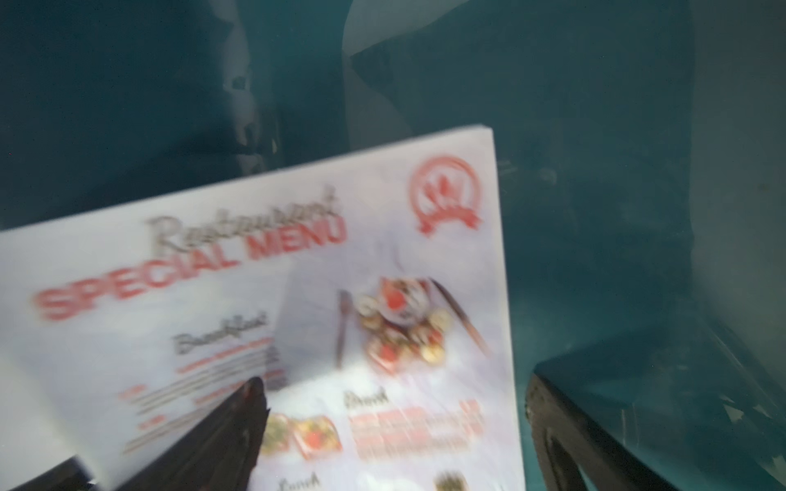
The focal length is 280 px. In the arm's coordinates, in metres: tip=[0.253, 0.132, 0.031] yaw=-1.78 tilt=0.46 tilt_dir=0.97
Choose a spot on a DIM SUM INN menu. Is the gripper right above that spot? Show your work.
DIM SUM INN menu: pixel (361, 226)
Where the gripper would land: (401, 388)
Gap right in the image ≈ -0.014 m
Gap up in the image ≈ 0.053 m
Image right, in the arm's axes = (cos(yaw), sin(yaw)) = (cos(-1.78), sin(-1.78)) = (-0.208, -0.978)
Image up, in the arm's axes = (-sin(yaw), cos(yaw)) = (0.978, -0.208)
Move = gap right × image right + gap up × image up = -0.014 × (-0.208, -0.978) + 0.053 × (0.978, -0.208) = (0.055, 0.003) m
New position = tip + move = (0.253, 0.132) + (0.055, 0.003) = (0.308, 0.135) m
Length of the move = √(0.055² + 0.003²) = 0.055 m
Lined up (within 0.02 m)? 0.055 ≥ 0.02, so no
